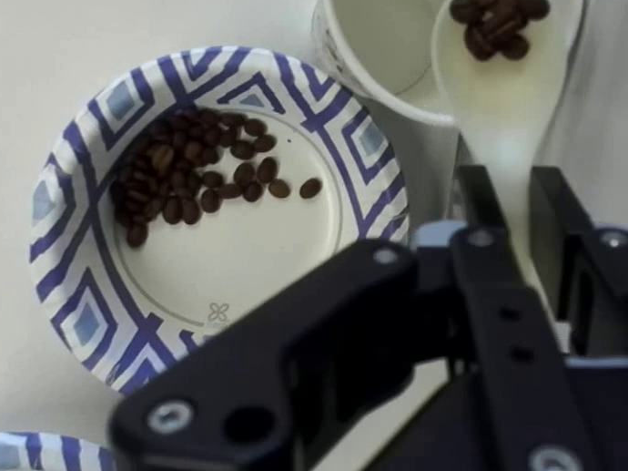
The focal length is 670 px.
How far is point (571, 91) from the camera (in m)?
0.225
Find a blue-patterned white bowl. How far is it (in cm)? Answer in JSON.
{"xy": [139, 303], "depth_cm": 28.8}
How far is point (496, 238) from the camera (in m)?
0.129
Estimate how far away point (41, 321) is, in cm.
28.5
